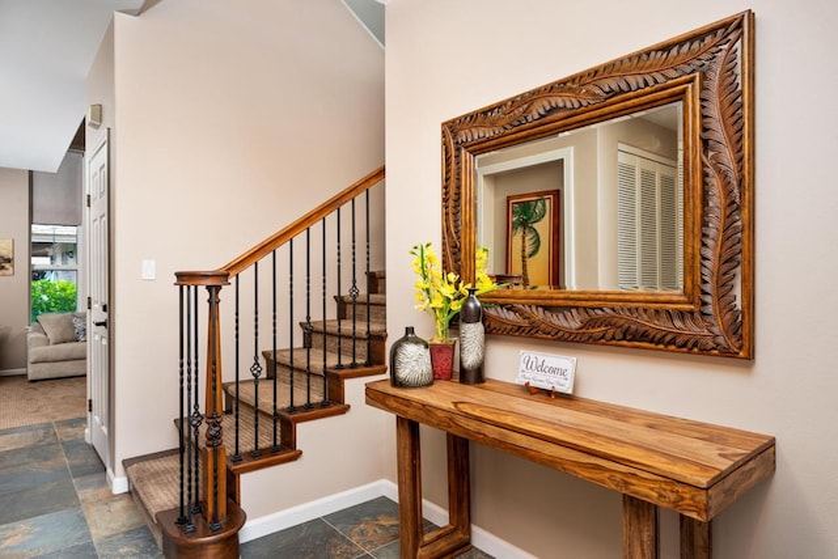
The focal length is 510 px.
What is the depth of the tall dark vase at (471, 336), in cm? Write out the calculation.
Endpoints: (472, 287), (471, 384)
Physical size ~ 37.7 cm
Apparent size = sqrt((472 - 471)**2 + (384 - 287)**2) = 97 px
Depth = focal length * physical size / apparent size = 510 * 37.7 / 97 = 198.2 cm
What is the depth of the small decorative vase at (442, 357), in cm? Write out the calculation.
Endpoints: (442, 341), (442, 380)
Physical size ~ 15.6 cm
Apparent size = 380 - 341 = 39 px
Depth = focal length * physical size / apparent size = 510 * 15.6 / 39 = 204.0 cm
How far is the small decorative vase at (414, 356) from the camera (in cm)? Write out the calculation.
Endpoints: (410, 325), (410, 388)
Physical size ~ 23.4 cm
Apparent size = 388 - 325 = 63 px
Depth = focal length * physical size / apparent size = 510 * 23.4 / 63 = 189.4 cm
